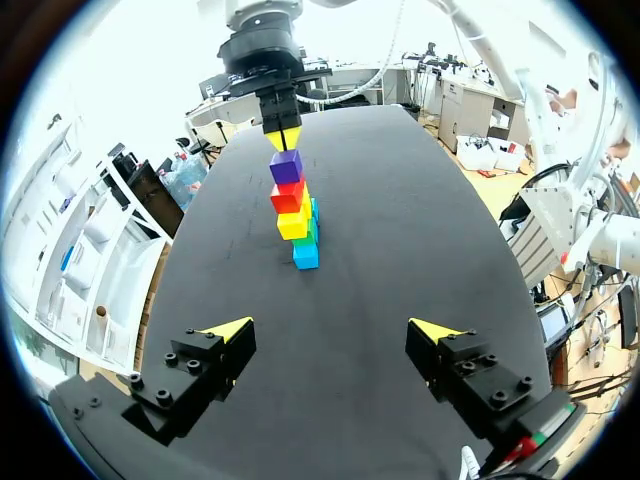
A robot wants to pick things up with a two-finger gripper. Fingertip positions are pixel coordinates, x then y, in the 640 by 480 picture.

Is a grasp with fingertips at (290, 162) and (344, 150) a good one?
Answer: No

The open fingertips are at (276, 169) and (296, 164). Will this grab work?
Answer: No

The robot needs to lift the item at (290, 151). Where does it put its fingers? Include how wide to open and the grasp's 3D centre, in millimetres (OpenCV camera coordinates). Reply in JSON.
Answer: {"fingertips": [[263, 178], [313, 187]], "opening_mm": 80, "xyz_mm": [-54, -77, 249]}

